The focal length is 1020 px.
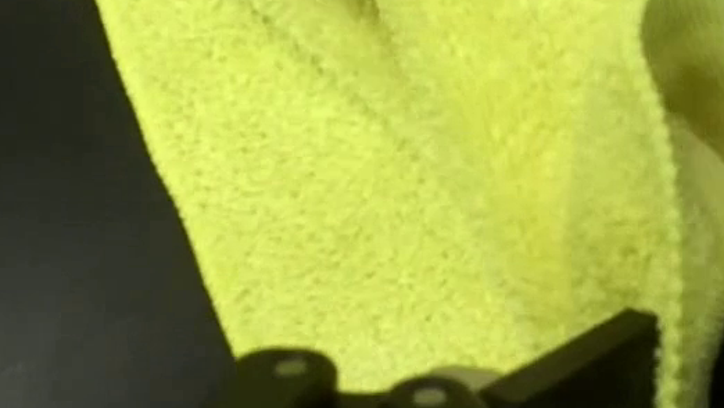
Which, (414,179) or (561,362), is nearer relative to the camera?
(561,362)

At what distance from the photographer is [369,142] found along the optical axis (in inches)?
8.23

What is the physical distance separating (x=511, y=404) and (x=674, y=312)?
0.120 feet

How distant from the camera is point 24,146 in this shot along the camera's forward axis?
0.844 feet

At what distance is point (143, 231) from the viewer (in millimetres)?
253

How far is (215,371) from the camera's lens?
0.253 m

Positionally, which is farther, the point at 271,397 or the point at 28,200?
the point at 28,200

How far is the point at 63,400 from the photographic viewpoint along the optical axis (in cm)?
26.1

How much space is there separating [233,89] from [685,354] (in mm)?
113

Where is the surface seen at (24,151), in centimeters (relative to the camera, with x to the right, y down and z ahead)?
(-8.1, -1.3, 25.7)

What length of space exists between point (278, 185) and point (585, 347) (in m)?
0.094

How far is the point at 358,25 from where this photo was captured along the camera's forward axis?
20.4cm

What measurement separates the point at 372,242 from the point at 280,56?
43 mm

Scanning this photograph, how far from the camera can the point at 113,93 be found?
0.251 metres

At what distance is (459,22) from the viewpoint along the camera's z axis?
18.7 centimetres

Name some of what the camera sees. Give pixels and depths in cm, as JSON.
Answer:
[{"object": "towel", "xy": [322, 163], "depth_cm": 21.2}]

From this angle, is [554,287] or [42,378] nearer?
[554,287]

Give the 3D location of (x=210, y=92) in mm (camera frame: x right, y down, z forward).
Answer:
(-32, -24, 219)
